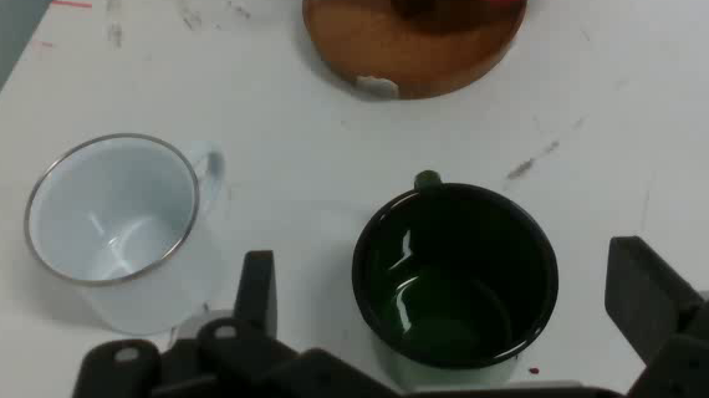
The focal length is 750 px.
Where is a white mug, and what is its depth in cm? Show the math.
Position in the image: (116, 212)
Endpoints: (122, 331), (125, 134)
Apparent size = sqrt((125 - 122)^2 + (331 - 134)^2) = 197 px
True size: about 10.6 cm
Depth = focal length * true size / apparent size = 750 * 10.6 / 197 = 40.4 cm
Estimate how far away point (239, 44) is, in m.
0.519
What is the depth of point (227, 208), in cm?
45.2
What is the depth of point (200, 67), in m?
0.511
